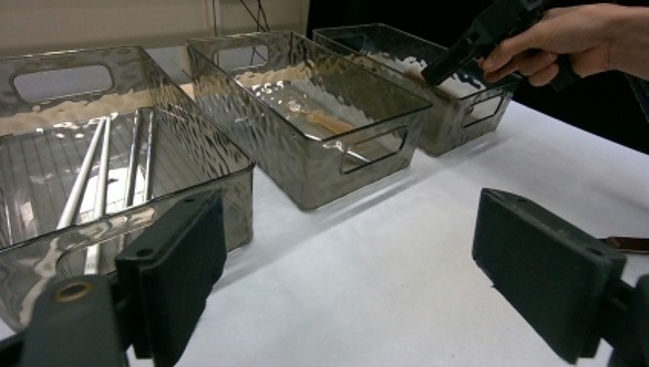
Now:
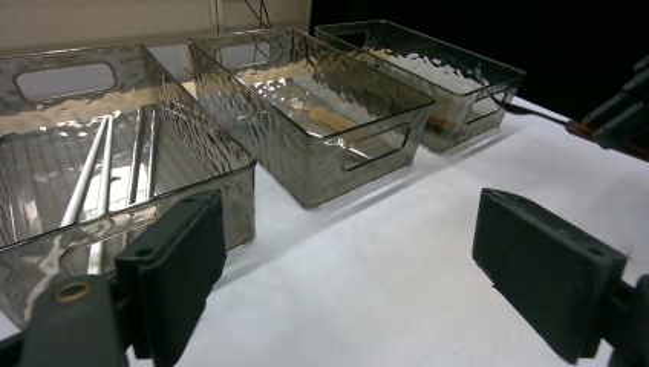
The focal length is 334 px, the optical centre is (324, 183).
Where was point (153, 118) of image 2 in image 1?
[151, 120]
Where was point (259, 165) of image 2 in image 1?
[257, 168]
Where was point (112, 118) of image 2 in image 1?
[109, 120]
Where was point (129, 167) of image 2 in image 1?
[126, 169]
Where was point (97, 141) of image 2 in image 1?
[94, 143]
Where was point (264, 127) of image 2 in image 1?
[262, 130]
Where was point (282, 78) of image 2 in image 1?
[280, 81]
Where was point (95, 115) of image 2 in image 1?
[92, 117]
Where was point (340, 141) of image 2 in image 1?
[338, 144]
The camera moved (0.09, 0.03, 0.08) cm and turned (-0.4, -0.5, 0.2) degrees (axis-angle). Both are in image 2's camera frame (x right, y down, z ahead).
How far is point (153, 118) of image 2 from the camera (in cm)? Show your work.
Match in image 1: (151, 120)
Lens distortion: small
With the camera's turn undone = (151, 120) rotated by (0.4, 0.5, -0.2) degrees = (154, 118)
Disparity in x = 154 - 153 = 1 px, too small to triangulate
Depth ≈ 38.3 cm
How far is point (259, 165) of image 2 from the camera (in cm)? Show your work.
Match in image 1: (257, 168)
Lens distortion: small
With the camera's turn undone = (257, 168) rotated by (0.4, 0.5, -0.2) degrees = (260, 166)
Disparity in x = 260 - 259 = 1 px, too small to triangulate
Depth ≈ 34.1 cm
